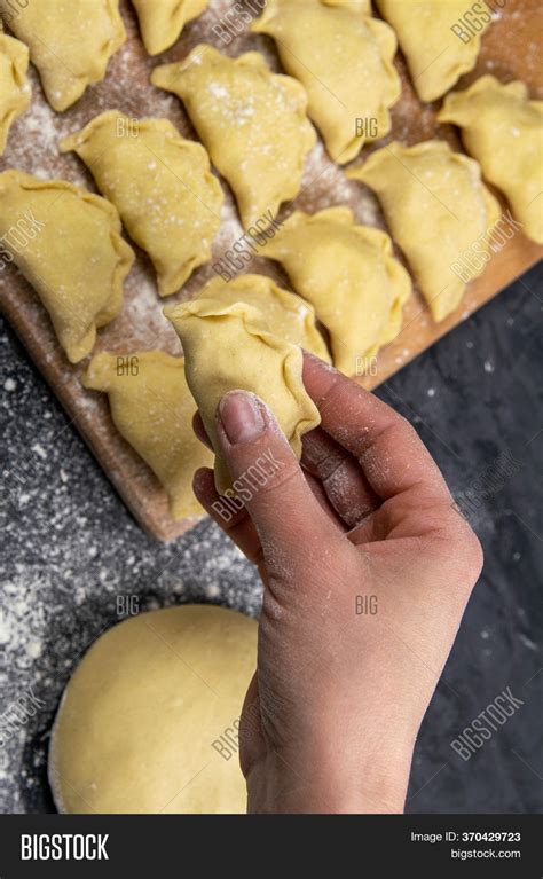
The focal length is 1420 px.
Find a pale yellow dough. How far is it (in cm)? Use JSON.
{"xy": [157, 716], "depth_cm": 57.4}
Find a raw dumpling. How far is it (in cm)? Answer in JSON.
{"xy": [242, 366], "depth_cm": 50.4}
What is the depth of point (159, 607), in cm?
61.4
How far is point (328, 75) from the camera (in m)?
0.612
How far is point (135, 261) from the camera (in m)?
0.594
